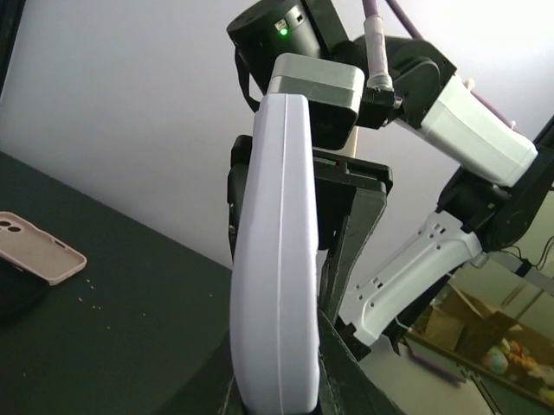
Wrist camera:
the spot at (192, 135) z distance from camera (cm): 70
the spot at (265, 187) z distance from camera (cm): 7
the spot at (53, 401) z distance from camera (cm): 33
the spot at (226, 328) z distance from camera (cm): 56
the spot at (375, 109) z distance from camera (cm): 16
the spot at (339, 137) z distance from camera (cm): 17
